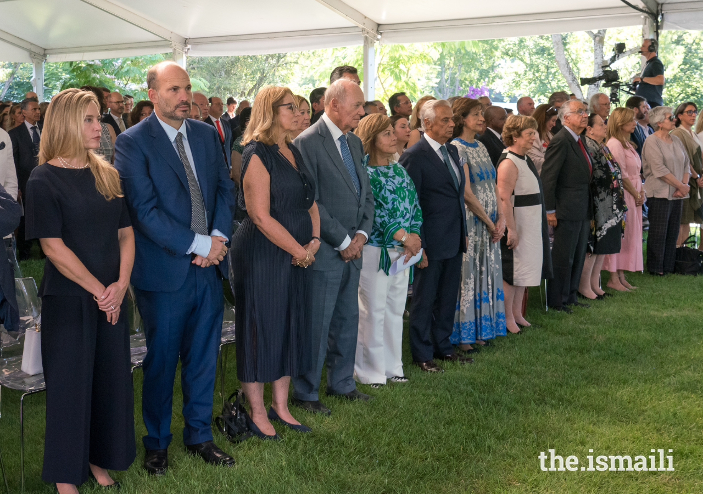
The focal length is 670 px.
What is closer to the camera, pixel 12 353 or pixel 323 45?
pixel 12 353

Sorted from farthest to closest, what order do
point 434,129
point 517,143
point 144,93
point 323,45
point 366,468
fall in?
1. point 144,93
2. point 323,45
3. point 517,143
4. point 434,129
5. point 366,468

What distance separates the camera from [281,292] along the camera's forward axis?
10.9 feet

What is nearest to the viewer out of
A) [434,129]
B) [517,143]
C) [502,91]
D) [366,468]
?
[366,468]

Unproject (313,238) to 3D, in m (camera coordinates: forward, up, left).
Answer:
(3.46, 0.04, 0.20)

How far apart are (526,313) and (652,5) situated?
7.09 m

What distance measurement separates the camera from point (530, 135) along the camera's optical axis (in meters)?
5.38

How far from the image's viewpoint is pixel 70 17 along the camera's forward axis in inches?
523

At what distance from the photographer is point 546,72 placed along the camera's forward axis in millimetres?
30078

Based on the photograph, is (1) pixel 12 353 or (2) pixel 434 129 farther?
(2) pixel 434 129

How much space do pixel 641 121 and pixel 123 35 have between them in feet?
34.0

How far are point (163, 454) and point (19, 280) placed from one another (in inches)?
50.5

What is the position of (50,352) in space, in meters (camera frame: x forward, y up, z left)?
(2.59, -0.41, 1.17)

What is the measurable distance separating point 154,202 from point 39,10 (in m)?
12.3

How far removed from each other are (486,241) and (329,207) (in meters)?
1.75

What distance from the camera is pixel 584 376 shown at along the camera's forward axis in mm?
4461

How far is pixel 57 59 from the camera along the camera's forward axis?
15242mm

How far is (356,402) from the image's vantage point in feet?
12.8

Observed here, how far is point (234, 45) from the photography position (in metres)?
13.7

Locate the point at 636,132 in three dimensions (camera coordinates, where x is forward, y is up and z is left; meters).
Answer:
(9.38, 1.62, -4.02)

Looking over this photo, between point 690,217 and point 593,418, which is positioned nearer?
point 593,418

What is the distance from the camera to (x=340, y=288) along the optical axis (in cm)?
387

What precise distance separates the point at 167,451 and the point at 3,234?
4.21ft
